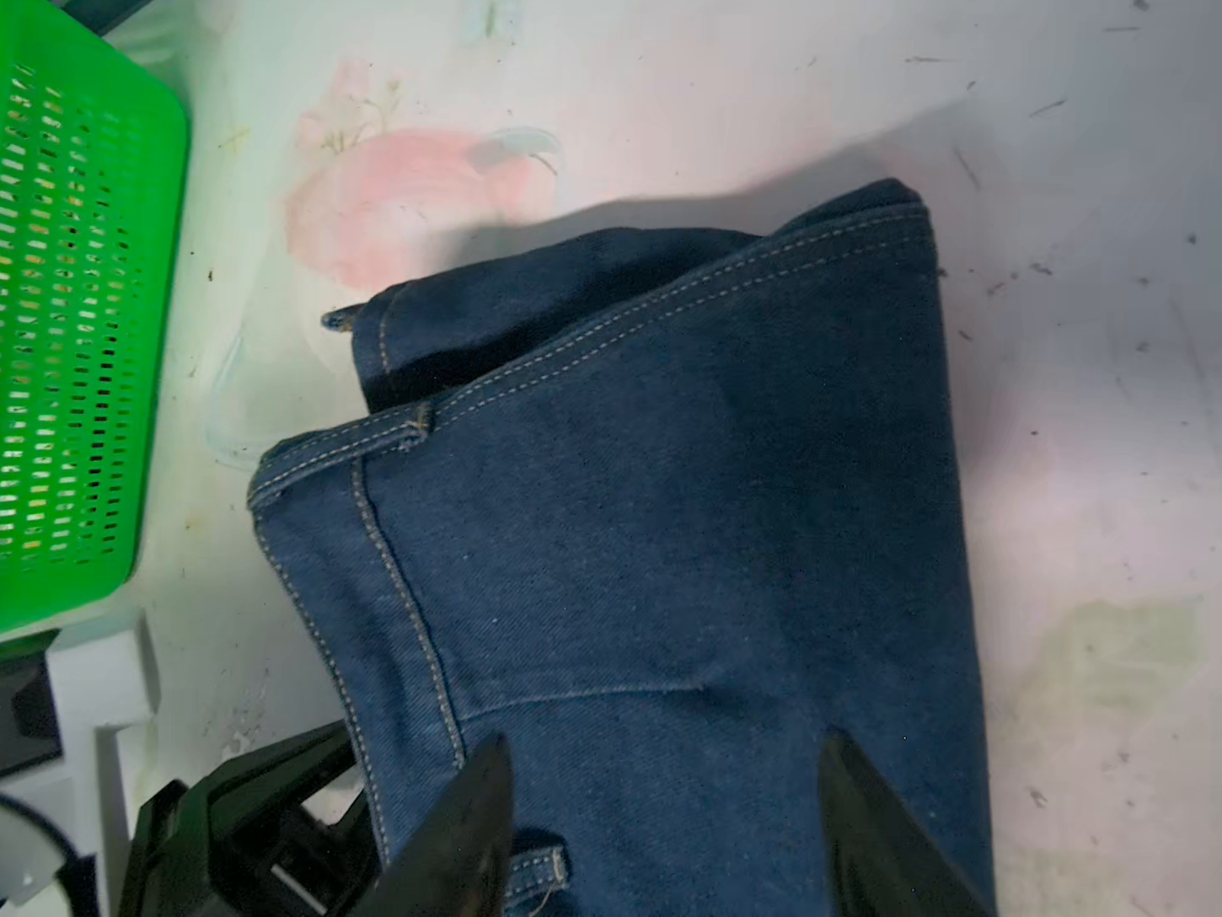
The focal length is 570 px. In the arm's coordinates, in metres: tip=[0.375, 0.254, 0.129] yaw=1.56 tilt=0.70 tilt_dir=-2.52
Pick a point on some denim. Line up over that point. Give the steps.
Denim: pixel (618, 549)
Going straight down, the gripper lands at: (770, 641)
Offset right in the picture: about -0.043 m
Offset up in the picture: about 0.024 m
Picture right, in the arm's axes = (cos(yaw), sin(yaw)) = (cos(1.56), sin(1.56)) = (0.011, 1.000)
Picture up, in the arm's axes = (-sin(yaw), cos(yaw)) = (-1.000, 0.011)
Move = offset right * picture right + offset up * picture up = -0.043 * (0.011, 1.000) + 0.024 * (-1.000, 0.011) = (-0.024, -0.043) m
Goal = tip + move = (0.375, 0.254) + (-0.024, -0.043) = (0.351, 0.211) m
Distance to move = sqrt((-0.024)^2 + (-0.043)^2) = 0.049 m
Already lined up (within 0.02 m)? 0.049 >= 0.02, so no
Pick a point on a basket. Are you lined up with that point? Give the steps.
Basket: pixel (16, 546)
Going straight down, the gripper lands at: (770, 641)
Offset right in the picture: about -0.396 m
Offset up in the picture: about 0.013 m
Picture right, in the arm's axes = (cos(yaw), sin(yaw)) = (cos(1.56), sin(1.56)) = (0.011, 1.000)
Picture up, in the arm's axes = (-sin(yaw), cos(yaw)) = (-1.000, 0.011)
Move = offset right * picture right + offset up * picture up = -0.396 * (0.011, 1.000) + 0.013 * (-1.000, 0.011) = (-0.017, -0.396) m
Goal = tip + move = (0.375, 0.254) + (-0.017, -0.396) = (0.358, -0.142) m
Distance to move = sqrt((-0.017)^2 + (-0.396)^2) = 0.396 m
Lined up (within 0.02 m)? 0.396 >= 0.02, so no
